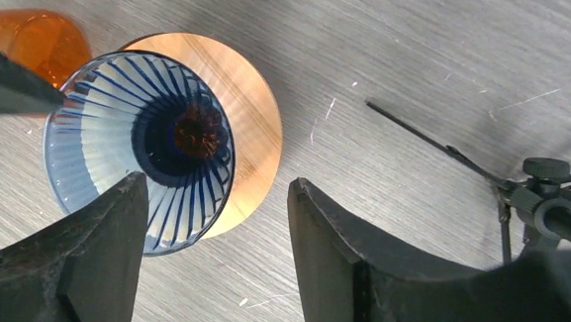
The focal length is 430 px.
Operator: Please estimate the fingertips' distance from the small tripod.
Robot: 0.197 m
